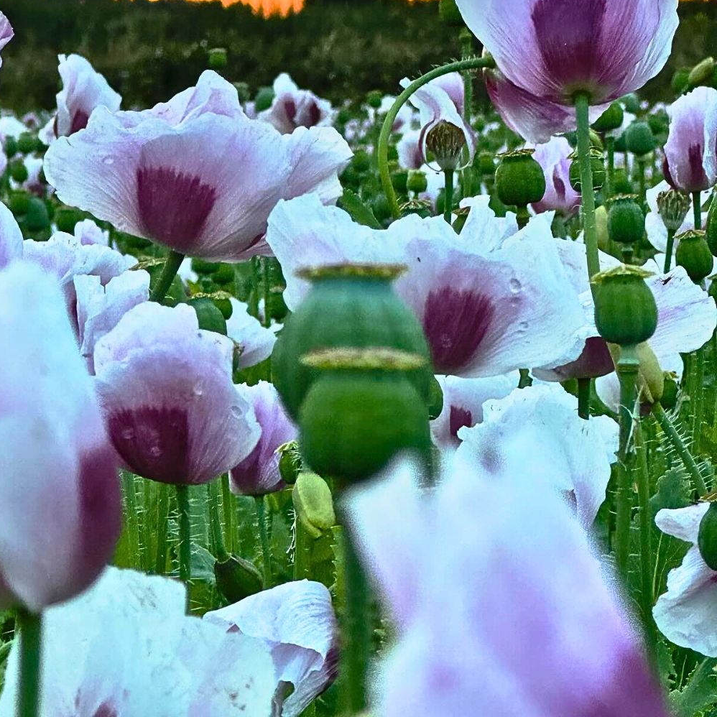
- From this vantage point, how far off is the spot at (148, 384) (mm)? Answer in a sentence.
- The distance from the camera to the spot at (148, 384) is 778 mm.
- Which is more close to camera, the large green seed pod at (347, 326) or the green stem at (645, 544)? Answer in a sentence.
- Of the two, the large green seed pod at (347, 326) and the green stem at (645, 544), the one nearest the camera is the large green seed pod.
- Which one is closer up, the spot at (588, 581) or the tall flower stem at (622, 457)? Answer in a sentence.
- In the depth comparison of the spot at (588, 581) and the tall flower stem at (622, 457), the closer one is the spot at (588, 581).
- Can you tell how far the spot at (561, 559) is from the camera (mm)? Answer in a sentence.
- The z-distance from the camera to the spot at (561, 559) is 447 mm.
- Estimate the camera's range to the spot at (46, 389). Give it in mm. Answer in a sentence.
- The spot at (46, 389) lies at roughly 514 mm from the camera.
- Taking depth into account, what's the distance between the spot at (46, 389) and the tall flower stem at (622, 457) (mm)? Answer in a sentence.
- Between the spot at (46, 389) and the tall flower stem at (622, 457), the distance is 383 mm.
